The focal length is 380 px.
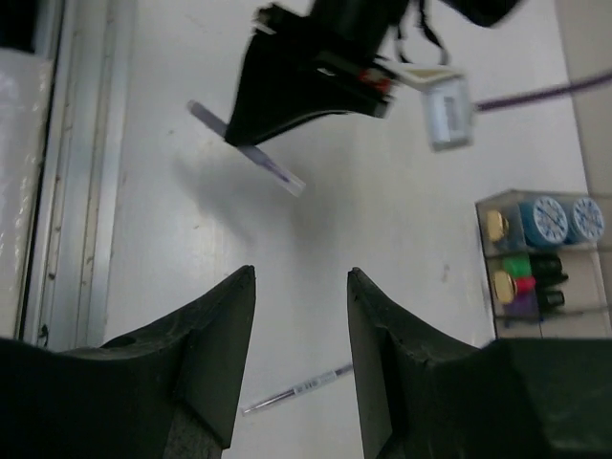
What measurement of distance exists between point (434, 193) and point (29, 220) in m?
0.451

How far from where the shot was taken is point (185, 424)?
2.86 inches

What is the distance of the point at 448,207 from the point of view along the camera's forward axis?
506 mm

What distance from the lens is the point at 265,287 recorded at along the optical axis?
395 millimetres

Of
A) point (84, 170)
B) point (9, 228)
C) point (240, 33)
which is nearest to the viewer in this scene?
point (9, 228)

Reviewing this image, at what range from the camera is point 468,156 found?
538mm

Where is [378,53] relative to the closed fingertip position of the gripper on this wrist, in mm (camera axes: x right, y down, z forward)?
(47, -131, 91)

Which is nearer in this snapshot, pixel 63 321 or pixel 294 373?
pixel 63 321

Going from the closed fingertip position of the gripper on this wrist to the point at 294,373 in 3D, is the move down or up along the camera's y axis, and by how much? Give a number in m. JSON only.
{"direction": "down", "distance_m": 0.133}

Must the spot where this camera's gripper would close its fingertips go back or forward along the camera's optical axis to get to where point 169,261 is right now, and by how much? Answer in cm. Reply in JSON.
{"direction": "forward", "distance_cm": 21.8}

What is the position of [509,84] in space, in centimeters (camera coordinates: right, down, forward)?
(31.6, -23.1, 60.3)

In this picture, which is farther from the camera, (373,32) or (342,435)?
(342,435)

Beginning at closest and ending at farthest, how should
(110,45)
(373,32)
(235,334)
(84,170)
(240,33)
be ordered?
(235,334) < (373,32) < (84,170) < (110,45) < (240,33)

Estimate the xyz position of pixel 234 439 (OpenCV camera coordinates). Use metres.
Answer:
(-0.076, 0.203, 0.355)

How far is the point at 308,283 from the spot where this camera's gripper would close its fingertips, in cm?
26.7

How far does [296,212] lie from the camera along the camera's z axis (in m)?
0.425

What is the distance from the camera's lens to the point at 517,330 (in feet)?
1.512

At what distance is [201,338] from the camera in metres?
0.082

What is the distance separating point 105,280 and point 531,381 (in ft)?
1.256

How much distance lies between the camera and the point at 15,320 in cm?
31.3

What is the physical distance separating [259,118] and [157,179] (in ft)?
0.531

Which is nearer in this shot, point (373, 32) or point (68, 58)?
point (373, 32)

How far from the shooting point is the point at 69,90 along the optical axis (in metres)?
0.368

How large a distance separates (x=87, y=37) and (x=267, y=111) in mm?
257

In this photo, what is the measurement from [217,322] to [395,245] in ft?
1.278

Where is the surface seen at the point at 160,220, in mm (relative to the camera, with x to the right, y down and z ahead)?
(-153, -6, 371)

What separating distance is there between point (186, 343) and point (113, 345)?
0.048 feet
